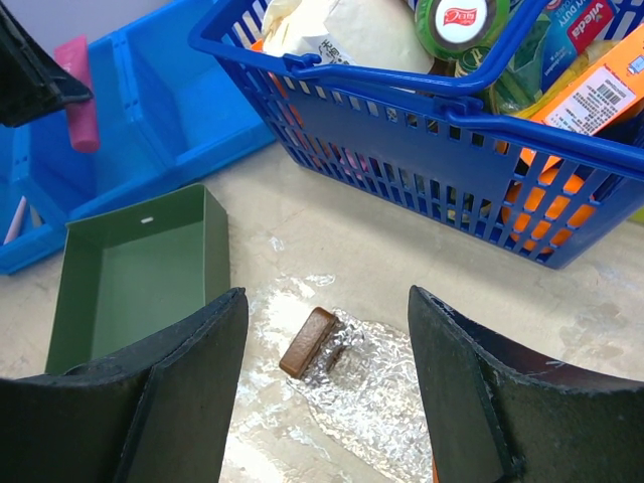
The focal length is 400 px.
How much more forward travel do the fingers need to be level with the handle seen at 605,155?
Measured along the approach axis, the fingertips are short of the handle seen at 605,155 by 0.080 metres.
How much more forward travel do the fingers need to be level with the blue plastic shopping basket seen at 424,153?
Measured along the approach axis, the fingertips are short of the blue plastic shopping basket seen at 424,153 by 0.172 metres.
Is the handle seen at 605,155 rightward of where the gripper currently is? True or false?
true
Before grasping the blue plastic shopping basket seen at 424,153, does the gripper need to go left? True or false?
false
